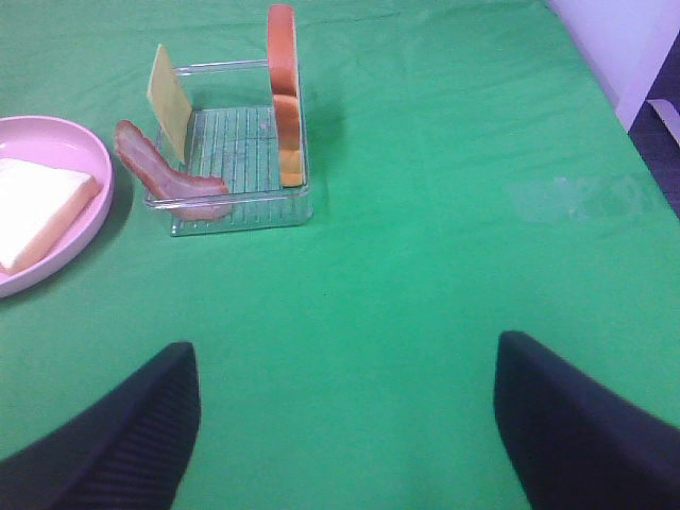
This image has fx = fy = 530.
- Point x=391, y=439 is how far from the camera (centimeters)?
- 34.4 cm.
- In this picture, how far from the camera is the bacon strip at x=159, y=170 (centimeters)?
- 44.4 cm.
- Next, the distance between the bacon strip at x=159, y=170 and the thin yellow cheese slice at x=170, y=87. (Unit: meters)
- 0.110 m.
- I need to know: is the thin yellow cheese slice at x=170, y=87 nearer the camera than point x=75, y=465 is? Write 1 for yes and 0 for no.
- 0
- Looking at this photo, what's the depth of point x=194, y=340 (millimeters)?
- 392 mm.
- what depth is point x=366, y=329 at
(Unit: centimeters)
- 39.4 cm.
